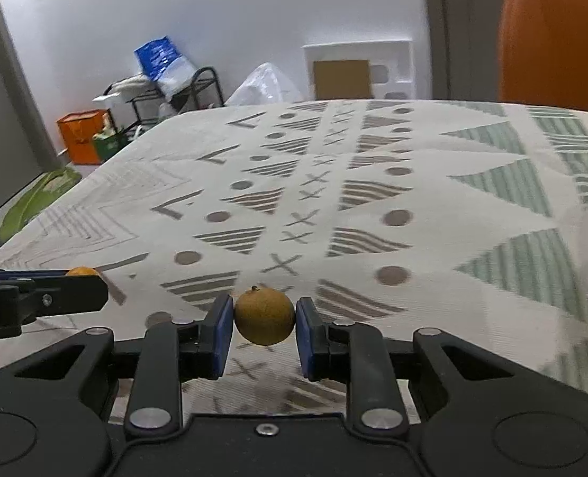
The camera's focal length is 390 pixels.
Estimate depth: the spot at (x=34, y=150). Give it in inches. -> 90.7 in
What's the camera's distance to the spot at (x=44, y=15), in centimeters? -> 180.9 cm
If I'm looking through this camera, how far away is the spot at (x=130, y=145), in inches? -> 17.8 in
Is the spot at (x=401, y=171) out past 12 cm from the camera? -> Yes
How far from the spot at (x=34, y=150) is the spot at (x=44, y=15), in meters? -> 0.968 m
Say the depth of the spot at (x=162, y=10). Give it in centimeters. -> 162.3 cm
